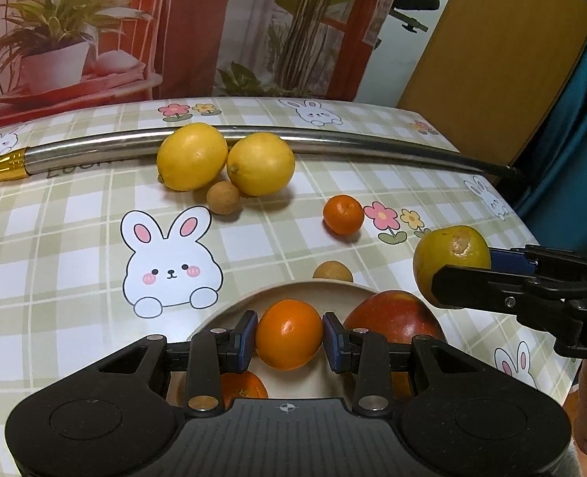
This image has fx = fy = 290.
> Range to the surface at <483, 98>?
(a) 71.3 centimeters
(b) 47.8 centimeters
b
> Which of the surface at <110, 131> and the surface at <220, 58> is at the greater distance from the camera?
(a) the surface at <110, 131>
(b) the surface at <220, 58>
b
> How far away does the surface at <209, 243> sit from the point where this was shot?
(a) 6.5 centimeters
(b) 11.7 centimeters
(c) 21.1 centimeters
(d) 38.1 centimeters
c
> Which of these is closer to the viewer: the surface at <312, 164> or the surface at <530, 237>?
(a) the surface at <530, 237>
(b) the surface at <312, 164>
b
